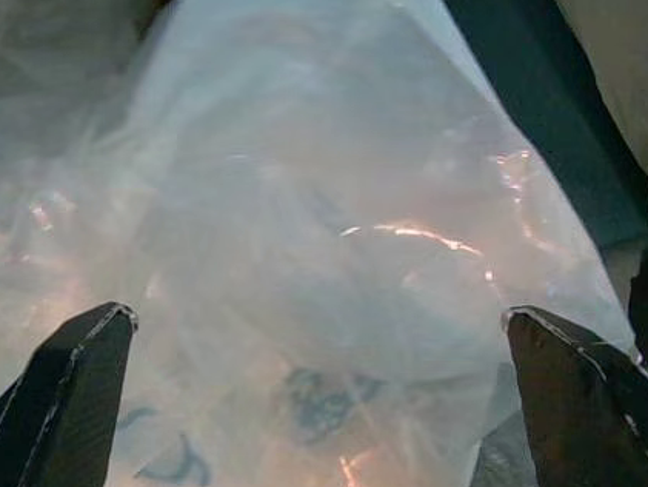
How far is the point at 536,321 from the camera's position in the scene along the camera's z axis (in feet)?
0.345

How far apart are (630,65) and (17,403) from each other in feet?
1.501

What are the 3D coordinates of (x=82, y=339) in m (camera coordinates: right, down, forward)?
(-0.034, 0.014, 0.086)

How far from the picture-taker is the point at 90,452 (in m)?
0.084

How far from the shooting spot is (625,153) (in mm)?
509

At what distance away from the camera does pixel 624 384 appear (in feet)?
0.278

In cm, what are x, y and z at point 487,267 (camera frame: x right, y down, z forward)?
(3.4, 0.5, 13.3)

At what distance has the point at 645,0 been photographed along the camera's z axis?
0.394 metres

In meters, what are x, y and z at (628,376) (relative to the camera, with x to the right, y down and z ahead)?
(0.041, 0.018, 0.088)

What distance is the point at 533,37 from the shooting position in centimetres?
49.0

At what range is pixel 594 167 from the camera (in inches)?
20.85

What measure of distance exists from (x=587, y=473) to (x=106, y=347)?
7.1cm

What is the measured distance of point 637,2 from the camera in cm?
39.9

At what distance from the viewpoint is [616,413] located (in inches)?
3.19
